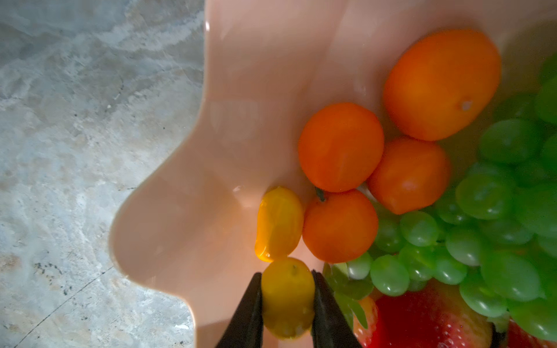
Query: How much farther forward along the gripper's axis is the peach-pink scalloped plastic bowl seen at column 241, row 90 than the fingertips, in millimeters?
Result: About 22 mm.
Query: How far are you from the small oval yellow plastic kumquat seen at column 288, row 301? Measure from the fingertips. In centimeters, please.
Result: Looks like 1.9 cm.
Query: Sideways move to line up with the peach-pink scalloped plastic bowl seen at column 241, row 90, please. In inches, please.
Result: About 0.7 in to the left.
